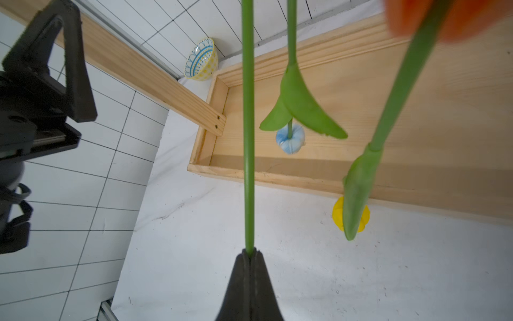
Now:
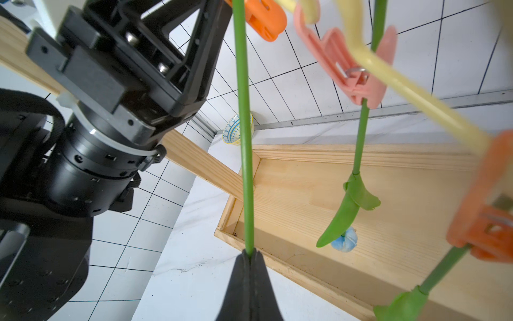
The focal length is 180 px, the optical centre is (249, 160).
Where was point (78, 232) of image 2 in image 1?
moved
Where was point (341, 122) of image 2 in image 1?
[310, 26]
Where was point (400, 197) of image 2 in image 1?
[371, 80]
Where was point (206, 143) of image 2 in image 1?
hidden
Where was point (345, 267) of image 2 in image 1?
[320, 161]
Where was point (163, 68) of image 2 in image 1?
out of view
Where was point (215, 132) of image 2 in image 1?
[178, 78]
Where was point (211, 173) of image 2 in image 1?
[169, 95]
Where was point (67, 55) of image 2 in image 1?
out of view
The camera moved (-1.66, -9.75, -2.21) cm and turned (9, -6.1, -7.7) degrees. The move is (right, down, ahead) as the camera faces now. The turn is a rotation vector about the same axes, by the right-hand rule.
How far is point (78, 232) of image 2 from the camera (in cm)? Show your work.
In image 1: it moved, so can't triangulate
Depth by eye ≈ 12.8 cm
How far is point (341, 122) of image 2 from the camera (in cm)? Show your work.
In image 1: (310, 26)
Lens distortion: small, but non-square pixels can throw off triangulation
Depth by eye ≈ 42.0 cm
